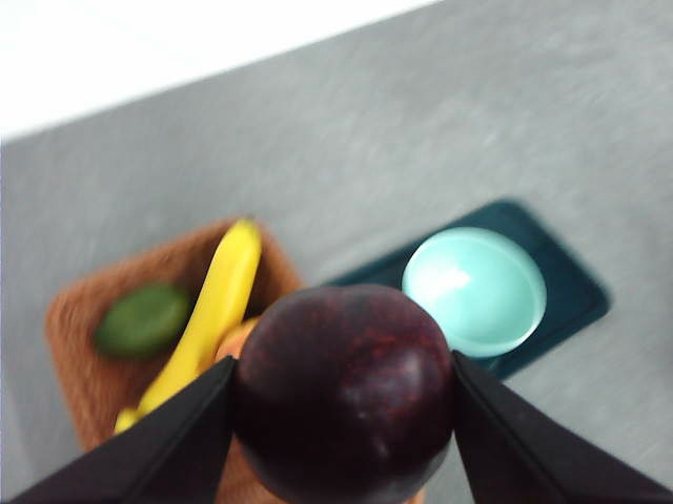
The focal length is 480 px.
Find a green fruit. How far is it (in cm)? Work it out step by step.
Location: (141, 318)
Endpoints: (116, 301), (170, 343)
Span in pixels = sqrt((170 - 116)^2 + (343 - 301)^2) = 68 px
Physical span ≈ 5.7 cm
Depth = focal length * physical span / span in pixels = 480 * 5.7 / 68 = 40.2 cm
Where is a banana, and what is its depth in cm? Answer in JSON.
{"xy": [210, 311], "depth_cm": 39.2}
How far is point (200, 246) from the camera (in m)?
0.431
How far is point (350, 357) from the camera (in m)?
0.100
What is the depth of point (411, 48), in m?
0.699
